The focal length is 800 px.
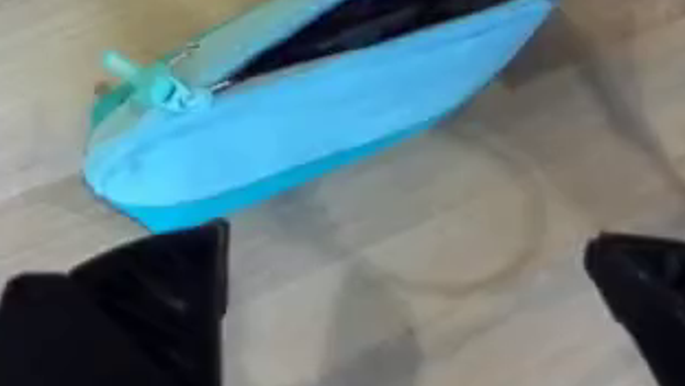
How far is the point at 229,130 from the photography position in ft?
1.08

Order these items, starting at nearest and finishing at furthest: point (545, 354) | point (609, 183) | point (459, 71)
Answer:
point (459, 71) < point (545, 354) < point (609, 183)

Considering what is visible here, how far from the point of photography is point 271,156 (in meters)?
0.36

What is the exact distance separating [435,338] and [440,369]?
0.01 metres

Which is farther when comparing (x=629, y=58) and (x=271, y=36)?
(x=629, y=58)

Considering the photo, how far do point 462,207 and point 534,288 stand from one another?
0.06 meters

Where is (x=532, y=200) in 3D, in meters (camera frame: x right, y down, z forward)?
(0.101, 0.004, 0.452)

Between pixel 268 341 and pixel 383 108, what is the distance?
0.411 feet

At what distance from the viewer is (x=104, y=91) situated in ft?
1.26

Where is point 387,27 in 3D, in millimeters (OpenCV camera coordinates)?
(20, -78, 382)

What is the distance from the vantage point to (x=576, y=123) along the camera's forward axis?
47.1 cm

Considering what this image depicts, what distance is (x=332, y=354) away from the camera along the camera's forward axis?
1.312ft

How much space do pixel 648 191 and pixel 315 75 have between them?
0.24 meters

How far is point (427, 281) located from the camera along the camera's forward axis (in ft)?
1.39

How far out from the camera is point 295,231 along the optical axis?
0.41 m

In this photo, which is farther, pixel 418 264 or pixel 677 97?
pixel 677 97

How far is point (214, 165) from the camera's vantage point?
34.7 cm

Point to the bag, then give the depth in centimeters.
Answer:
[312, 75], 32.1 centimeters
